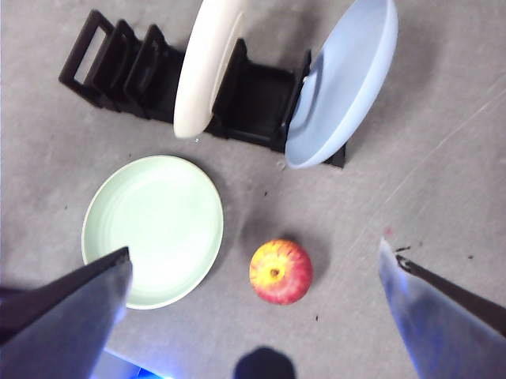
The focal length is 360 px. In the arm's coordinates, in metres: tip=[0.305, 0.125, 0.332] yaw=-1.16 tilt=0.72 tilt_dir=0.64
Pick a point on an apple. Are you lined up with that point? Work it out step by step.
Apple: at (280, 272)
Spot straight below the gripper: (304, 291)
Offset right in the image ≈ -0.025 m
Offset up in the image ≈ 0.018 m
Image right, in the arm's axes = (cos(yaw), sin(yaw)) = (cos(-1.16), sin(-1.16)) = (0.399, -0.917)
Image up, in the arm's axes = (-sin(yaw), cos(yaw)) = (0.917, 0.399)
Move = offset right × image right + offset up × image up = -0.025 × (0.399, -0.917) + 0.018 × (0.917, 0.399) = (0.007, 0.030) m
Goal = tip + move = (0.305, 0.125) + (0.007, 0.030) = (0.312, 0.155) m
Length of the move = √(0.007² + 0.030²) = 0.031 m
Lined up (within 0.02 m)? 0.031 ≥ 0.02, so no
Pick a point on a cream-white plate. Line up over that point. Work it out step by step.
Cream-white plate: at (207, 63)
Spot straight below the gripper: (304, 291)
Offset right in the image ≈ -0.077 m
Offset up in the image ≈ 0.201 m
Image right, in the arm's axes = (cos(yaw), sin(yaw)) = (cos(-1.16), sin(-1.16)) = (0.399, -0.917)
Image up, in the arm's axes = (-sin(yaw), cos(yaw)) = (0.917, 0.399)
Move = offset right × image right + offset up × image up = -0.077 × (0.399, -0.917) + 0.201 × (0.917, 0.399) = (0.154, 0.151) m
Goal = tip + move = (0.305, 0.125) + (0.154, 0.151) = (0.459, 0.276) m
Length of the move = √(0.154² + 0.151²) = 0.216 m
Lined up before moving (within 0.02 m)? 0.216 ≥ 0.02, so no
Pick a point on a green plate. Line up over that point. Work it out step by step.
Green plate: at (154, 229)
Spot straight below the gripper: (304, 291)
Offset right in the image ≈ -0.204 m
Offset up in the image ≈ 0.082 m
Image right, in the arm's axes = (cos(yaw), sin(yaw)) = (cos(-1.16), sin(-1.16)) = (0.399, -0.917)
Image up, in the arm's axes = (-sin(yaw), cos(yaw)) = (0.917, 0.399)
Move = offset right × image right + offset up × image up = -0.204 × (0.399, -0.917) + 0.082 × (0.917, 0.399) = (-0.006, 0.220) m
Goal = tip + move = (0.305, 0.125) + (-0.006, 0.220) = (0.299, 0.345) m
Length of the move = √((-0.006)² + 0.220²) = 0.220 m
Lined up before moving (within 0.02 m)? 0.220 ≥ 0.02, so no
